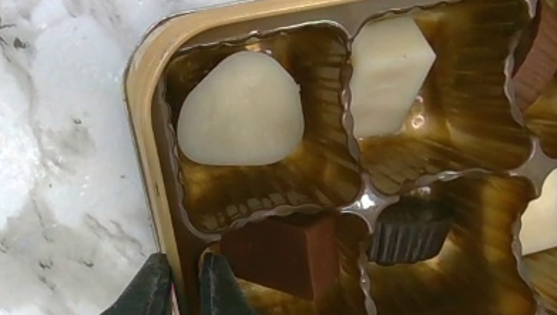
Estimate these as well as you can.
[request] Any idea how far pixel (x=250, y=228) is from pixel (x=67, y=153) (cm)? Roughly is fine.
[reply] Approximately 7 cm.
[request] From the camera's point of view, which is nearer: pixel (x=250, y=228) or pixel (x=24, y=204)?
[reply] That would be pixel (x=250, y=228).
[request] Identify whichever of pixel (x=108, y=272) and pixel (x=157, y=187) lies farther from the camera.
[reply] I'd go with pixel (x=108, y=272).
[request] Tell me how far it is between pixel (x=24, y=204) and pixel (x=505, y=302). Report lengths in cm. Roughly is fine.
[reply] Looks like 15 cm.
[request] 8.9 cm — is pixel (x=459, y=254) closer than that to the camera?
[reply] no
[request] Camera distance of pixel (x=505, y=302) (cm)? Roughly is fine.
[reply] About 19 cm.
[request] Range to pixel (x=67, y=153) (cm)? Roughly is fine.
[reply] Pixel (x=67, y=153) sits about 19 cm away.
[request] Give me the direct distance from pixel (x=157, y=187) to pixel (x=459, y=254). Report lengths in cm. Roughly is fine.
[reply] I'd say 10 cm.
